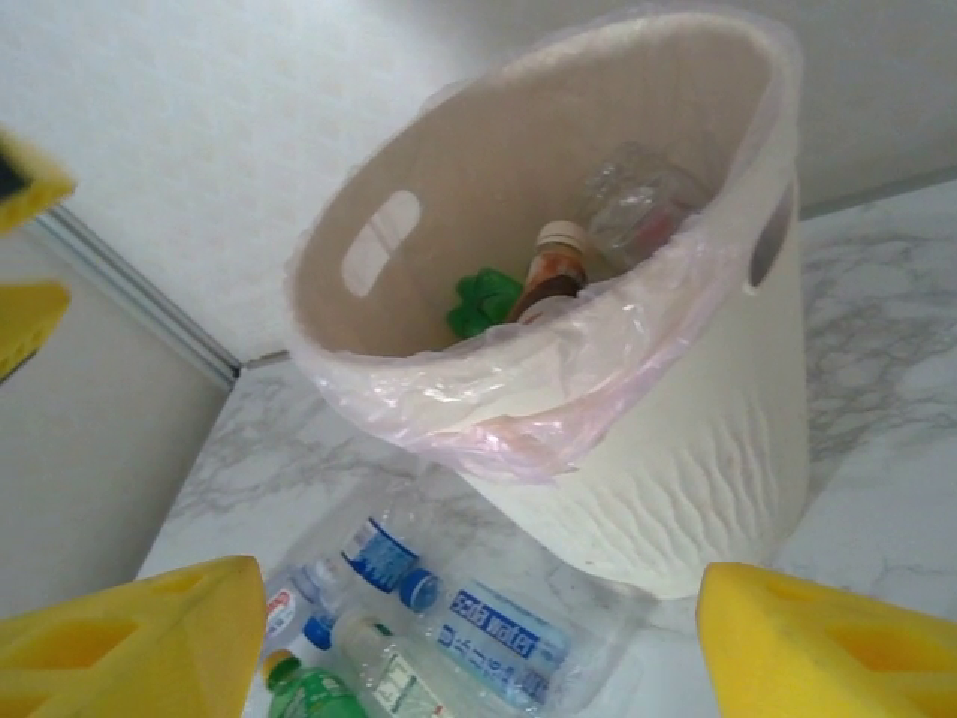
(1) To get my fingers lined up with the green bottle at pixel column 486, row 299, which way and how far do I move sideways? Use a full sentence.
Solution: The arm's lateral step to align the jaws with the green bottle at pixel column 486, row 299 is 0.2 cm to the right.
(2) The blue-labelled bottle at pixel column 501, row 646: offset from the fingertips, in the hand frame? Use a full sentence.
Solution: Reaching the blue-labelled bottle at pixel column 501, row 646 means the fingers travel 1.3 cm to the right, 26.2 cm down and 20.7 cm forward.
(3) Test item: indicate whether the orange-brown labelled bottle at pixel column 546, row 277 is located left or right of the gripper. Use a full sentence.
Solution: Horizontally, the orange-brown labelled bottle at pixel column 546, row 277 is offset from the gripper to the right.
(4) Would moving the gripper 20 cm in its pointing direction leave it still before the orange-brown labelled bottle at pixel column 546, row 277? Write 1 for yes and 0 for no.
Solution: 1
(5) If we only count the gripper's forward direction, how far is the green bottle at pixel column 486, row 299 from the fingertips? Use a full sentence.
Solution: The forward offset of the green bottle at pixel column 486, row 299 from the gripper's fingertips along the gripper's axis is 33.1 cm.
